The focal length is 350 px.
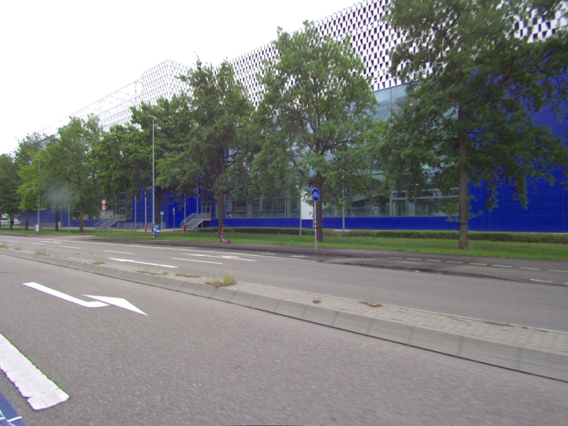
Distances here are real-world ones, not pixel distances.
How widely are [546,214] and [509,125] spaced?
2271 cm

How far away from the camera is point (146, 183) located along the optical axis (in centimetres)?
3638

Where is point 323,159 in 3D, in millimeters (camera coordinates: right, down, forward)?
(2252, -2964, 20224)

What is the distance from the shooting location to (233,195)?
30.4m

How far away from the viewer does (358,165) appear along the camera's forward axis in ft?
80.2

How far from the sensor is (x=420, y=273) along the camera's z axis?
1079cm

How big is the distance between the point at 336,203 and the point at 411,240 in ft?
19.7

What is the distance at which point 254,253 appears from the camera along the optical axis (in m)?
17.5

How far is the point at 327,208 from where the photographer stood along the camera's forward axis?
2776 cm

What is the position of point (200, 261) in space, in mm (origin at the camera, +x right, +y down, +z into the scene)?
(-3184, 1807, 13321)

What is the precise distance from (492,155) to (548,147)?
3147mm

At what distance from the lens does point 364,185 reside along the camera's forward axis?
84.9 feet

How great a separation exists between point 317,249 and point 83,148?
3917cm

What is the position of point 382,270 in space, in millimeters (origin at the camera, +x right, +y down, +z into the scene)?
(3203, 1810, 11687)

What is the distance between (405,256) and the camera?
48.9 feet

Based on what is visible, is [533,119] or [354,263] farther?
[533,119]

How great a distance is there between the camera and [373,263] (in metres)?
12.7

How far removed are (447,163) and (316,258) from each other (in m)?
11.6

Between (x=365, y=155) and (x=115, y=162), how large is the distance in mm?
22999

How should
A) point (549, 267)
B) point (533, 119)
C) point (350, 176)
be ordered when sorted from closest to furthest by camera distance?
point (549, 267) → point (533, 119) → point (350, 176)

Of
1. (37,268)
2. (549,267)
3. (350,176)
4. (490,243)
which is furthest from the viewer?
(350,176)

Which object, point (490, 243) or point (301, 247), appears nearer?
point (301, 247)

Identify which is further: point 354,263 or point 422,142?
point 422,142
